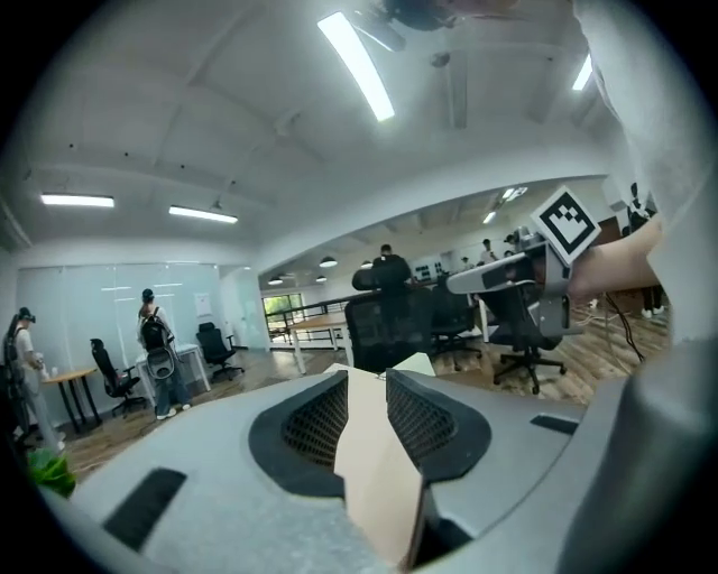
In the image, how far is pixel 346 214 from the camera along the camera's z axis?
116.90 inches

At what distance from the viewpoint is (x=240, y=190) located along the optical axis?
2803 millimetres

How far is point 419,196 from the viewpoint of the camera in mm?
2463

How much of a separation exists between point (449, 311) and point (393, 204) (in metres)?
1.895

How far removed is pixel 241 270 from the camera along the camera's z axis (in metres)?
4.015

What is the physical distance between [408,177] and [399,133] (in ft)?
3.156

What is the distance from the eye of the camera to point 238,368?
263.5 cm

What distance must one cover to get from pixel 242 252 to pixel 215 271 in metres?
0.902

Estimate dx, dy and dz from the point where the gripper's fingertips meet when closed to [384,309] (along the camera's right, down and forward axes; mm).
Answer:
(99, 75, 829)

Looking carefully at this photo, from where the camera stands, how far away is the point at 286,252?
3.602m

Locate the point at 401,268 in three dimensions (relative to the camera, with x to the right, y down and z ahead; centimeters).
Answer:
(19.7, -10.2, 91.2)

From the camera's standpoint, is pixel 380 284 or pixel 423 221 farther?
pixel 423 221

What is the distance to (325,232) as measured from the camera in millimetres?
3161

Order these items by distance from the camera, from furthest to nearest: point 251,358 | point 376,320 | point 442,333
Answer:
point 251,358
point 442,333
point 376,320

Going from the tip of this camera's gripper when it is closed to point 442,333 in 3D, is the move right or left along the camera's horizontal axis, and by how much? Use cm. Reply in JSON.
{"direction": "right", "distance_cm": 84.1}

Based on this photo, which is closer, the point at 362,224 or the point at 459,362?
the point at 459,362

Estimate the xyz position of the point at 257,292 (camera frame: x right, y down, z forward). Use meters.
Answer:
(-2.754, 0.126, 3.906)

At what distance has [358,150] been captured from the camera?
2.768m

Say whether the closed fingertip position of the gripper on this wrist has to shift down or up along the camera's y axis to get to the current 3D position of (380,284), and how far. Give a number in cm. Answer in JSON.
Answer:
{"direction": "up", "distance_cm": 7.1}

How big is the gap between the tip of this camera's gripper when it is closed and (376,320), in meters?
0.847

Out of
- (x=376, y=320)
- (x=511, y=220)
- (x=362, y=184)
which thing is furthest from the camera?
(x=511, y=220)

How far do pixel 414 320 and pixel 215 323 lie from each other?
3990 millimetres

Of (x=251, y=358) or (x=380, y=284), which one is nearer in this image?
(x=380, y=284)

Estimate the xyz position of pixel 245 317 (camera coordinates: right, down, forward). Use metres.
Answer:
(-3.327, 0.854, 4.086)

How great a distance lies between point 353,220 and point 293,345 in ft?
10.708

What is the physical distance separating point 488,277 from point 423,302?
71.6 centimetres

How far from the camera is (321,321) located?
7.542 feet
